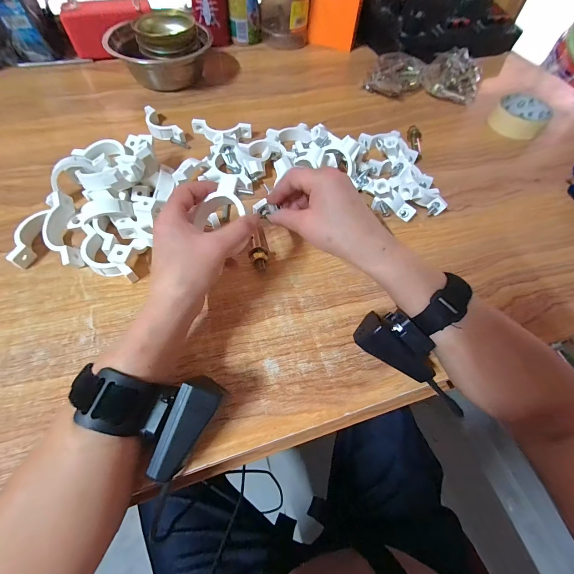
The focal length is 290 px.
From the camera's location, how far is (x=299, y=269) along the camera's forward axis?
0.327 m

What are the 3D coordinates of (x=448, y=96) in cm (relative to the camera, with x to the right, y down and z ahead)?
(29.2, -34.4, 52.2)

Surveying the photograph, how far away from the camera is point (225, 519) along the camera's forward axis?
1.415ft

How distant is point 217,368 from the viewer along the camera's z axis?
0.873ft

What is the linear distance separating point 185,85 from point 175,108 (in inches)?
2.32

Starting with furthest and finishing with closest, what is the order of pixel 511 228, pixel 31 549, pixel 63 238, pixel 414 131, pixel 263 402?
pixel 414 131 → pixel 511 228 → pixel 63 238 → pixel 263 402 → pixel 31 549

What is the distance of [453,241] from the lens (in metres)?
0.360

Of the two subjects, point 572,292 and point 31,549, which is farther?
point 572,292

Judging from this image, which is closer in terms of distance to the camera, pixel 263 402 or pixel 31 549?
pixel 31 549

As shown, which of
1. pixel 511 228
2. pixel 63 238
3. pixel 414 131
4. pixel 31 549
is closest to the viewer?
pixel 31 549

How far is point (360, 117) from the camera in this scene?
19.35 inches

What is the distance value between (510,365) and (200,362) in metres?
0.255

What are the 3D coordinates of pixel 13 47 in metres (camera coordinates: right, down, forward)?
(-0.487, -0.428, 0.515)

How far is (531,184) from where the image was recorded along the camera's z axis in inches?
16.73

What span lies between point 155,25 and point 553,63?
3.010 feet

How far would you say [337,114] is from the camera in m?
0.493

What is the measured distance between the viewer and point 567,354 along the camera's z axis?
75.2cm

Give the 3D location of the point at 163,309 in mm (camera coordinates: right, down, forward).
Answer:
(-87, 16, 204)

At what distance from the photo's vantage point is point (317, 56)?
0.614 m

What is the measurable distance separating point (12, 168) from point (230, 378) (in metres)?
0.425

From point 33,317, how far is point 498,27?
3.355 feet

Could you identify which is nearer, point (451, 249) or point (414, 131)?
point (451, 249)

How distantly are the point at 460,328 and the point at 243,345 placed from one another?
188 mm
